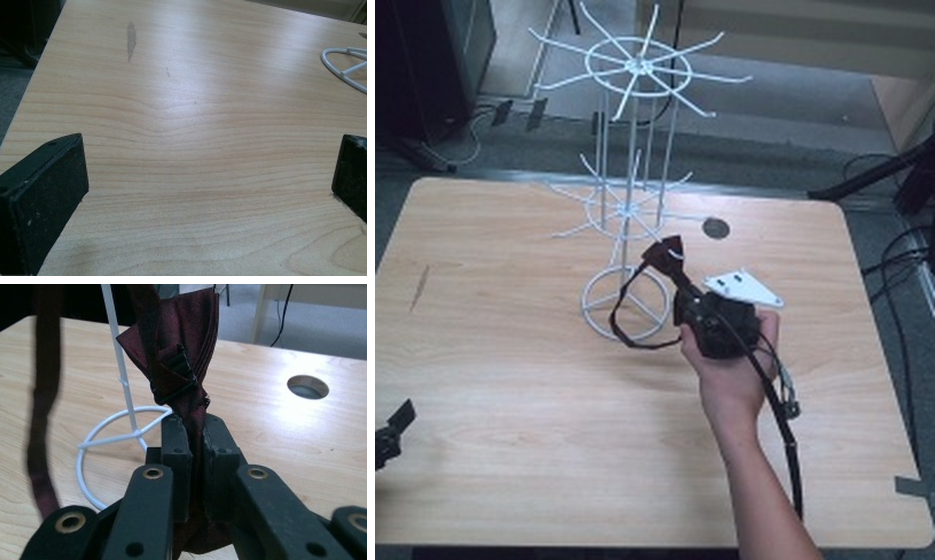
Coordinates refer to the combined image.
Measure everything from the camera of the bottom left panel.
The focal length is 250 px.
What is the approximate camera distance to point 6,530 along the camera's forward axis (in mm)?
206

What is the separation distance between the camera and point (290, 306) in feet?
6.487

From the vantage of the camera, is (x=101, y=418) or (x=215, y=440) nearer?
(x=215, y=440)

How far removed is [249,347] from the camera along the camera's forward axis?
15.47 inches

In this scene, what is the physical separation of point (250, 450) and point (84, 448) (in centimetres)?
17.4

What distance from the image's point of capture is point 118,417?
0.962ft

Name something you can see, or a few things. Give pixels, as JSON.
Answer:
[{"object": "bow tie", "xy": [180, 365]}]

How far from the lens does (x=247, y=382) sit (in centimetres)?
33.5

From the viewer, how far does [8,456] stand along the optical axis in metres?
0.259

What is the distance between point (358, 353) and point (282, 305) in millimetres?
548

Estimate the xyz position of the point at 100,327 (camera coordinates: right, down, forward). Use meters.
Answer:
(-0.157, -0.178, 0.459)

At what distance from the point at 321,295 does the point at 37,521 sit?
1441mm

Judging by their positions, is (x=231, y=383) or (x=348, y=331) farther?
(x=348, y=331)

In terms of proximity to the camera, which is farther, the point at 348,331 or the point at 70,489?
the point at 348,331

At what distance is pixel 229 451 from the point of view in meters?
0.079

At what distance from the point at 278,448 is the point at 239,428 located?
0.046m

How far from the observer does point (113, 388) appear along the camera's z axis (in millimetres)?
334

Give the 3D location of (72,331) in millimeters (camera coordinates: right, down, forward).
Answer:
(-206, -168, 452)
